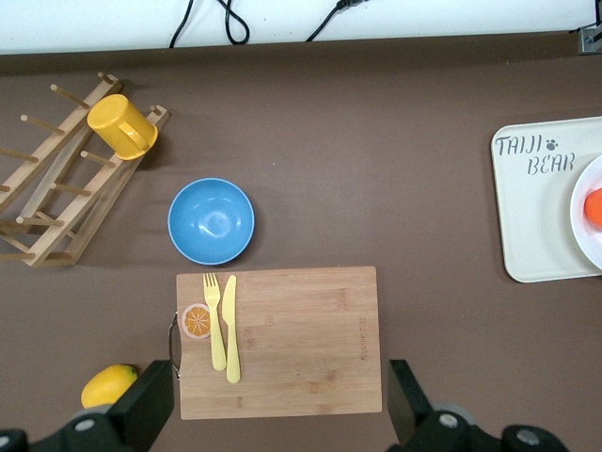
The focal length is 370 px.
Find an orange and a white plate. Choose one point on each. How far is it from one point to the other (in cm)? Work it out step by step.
Orange: pixel (195, 317), depth ≈ 59.4 cm
White plate: pixel (588, 235), depth ≈ 61.1 cm
Offset in the image plane ≈ 67.2 cm
Depth offset = 61.1 - 59.4 = 1.7 cm
Total distance = √(offset in the image plane² + depth offset²) = √(67.2² + 1.7²) = 67.2 cm
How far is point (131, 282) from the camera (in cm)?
61.5
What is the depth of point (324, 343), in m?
0.592
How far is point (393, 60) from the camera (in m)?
0.628
